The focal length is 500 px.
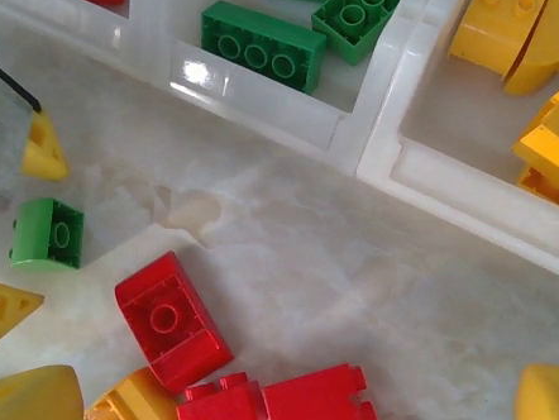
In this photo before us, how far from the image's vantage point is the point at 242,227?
265 millimetres

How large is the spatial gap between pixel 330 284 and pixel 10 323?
145 mm

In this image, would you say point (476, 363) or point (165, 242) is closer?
point (476, 363)

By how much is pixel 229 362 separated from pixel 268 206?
0.08 metres

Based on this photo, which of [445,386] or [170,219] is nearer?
[445,386]

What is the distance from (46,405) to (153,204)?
0.644 feet

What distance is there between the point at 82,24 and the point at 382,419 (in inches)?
9.85

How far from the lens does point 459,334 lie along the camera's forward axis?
0.24 metres

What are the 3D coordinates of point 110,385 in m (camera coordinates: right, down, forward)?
(-0.084, 0.087, 0.251)

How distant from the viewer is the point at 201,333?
0.23 m

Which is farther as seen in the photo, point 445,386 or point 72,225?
point 72,225

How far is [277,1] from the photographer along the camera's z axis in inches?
11.66

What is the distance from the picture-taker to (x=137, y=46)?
0.824 ft

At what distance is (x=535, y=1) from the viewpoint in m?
0.23

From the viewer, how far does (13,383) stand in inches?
3.32

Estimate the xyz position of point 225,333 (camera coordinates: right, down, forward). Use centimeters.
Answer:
(-2.7, 6.2, 25.1)

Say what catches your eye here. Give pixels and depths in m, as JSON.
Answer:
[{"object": "tray", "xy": [486, 204], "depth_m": 0.213}]

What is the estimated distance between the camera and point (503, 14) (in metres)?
0.23
